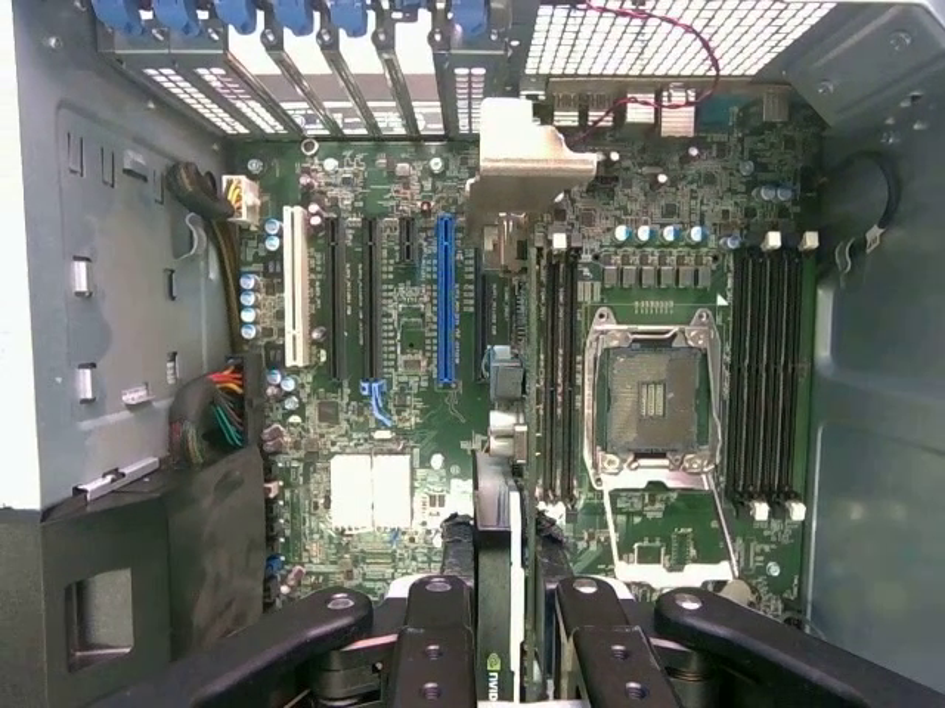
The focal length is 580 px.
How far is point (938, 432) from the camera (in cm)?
23.6
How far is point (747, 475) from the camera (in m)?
0.33
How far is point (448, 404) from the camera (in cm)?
32.8
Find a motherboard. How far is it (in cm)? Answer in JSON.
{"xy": [612, 342], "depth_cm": 32.1}
